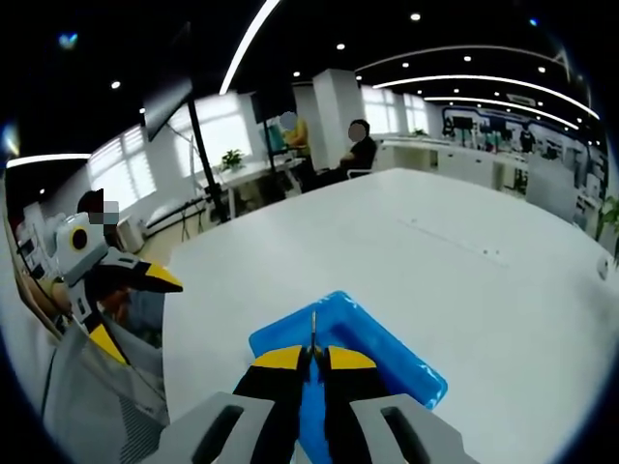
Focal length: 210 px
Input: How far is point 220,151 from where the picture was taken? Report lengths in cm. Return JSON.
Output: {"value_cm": 339}
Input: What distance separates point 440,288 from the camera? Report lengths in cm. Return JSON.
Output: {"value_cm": 27}
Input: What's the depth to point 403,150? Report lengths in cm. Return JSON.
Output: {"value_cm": 254}
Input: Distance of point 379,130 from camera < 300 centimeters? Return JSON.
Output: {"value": false}
